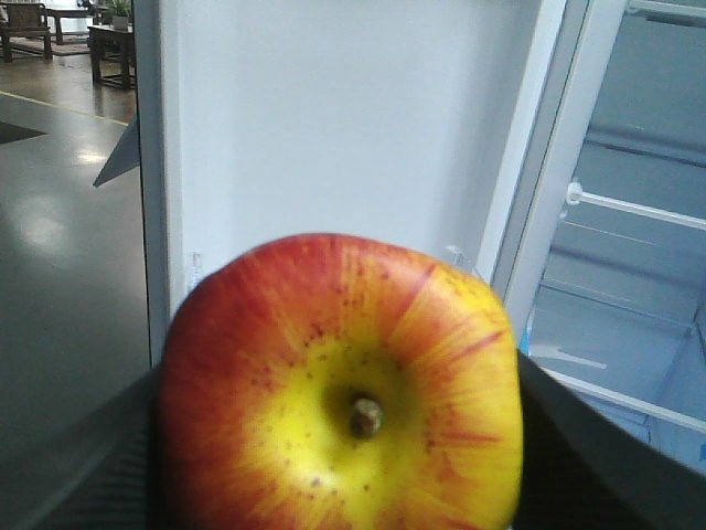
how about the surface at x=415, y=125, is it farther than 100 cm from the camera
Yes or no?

No.

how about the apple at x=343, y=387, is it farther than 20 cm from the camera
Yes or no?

No.

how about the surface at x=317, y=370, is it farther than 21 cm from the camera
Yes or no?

No.

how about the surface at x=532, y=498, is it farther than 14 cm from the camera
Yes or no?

No.

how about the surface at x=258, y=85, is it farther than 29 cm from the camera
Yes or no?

Yes.

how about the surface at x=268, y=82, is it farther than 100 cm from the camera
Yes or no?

No.

